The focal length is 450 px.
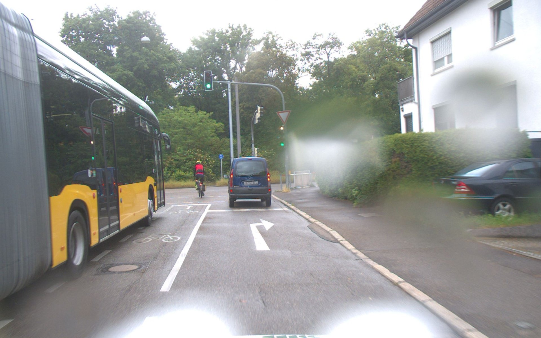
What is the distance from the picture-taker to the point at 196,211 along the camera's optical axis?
15.9m

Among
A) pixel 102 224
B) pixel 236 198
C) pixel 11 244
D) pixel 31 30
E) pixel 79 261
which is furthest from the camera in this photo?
pixel 236 198

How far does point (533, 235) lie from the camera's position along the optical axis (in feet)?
30.7

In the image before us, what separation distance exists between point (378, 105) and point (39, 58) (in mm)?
45481

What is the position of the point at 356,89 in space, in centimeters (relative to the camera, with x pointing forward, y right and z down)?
(5941, 1066, -955)

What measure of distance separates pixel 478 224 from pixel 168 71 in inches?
1736

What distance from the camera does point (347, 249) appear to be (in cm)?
853

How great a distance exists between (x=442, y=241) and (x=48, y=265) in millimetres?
6827

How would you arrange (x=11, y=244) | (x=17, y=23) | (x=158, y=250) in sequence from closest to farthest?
(x=11, y=244) → (x=17, y=23) → (x=158, y=250)

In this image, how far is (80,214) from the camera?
6843mm

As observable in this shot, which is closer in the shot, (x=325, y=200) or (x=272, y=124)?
(x=325, y=200)

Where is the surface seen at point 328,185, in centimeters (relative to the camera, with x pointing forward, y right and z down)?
(1972, 232, 80)

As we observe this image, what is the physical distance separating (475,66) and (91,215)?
1524 centimetres

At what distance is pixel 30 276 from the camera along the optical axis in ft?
16.6

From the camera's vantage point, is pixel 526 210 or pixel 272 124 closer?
pixel 526 210

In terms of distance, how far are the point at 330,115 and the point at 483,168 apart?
151 feet

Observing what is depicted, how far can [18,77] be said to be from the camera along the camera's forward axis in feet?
16.8

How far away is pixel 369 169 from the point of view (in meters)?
14.0

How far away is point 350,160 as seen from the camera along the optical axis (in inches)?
608

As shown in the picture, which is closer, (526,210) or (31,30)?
(31,30)

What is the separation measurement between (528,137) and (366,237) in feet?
22.4

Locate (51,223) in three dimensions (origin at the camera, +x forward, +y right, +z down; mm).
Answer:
(5638, -2767, 678)

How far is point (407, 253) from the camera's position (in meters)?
7.73
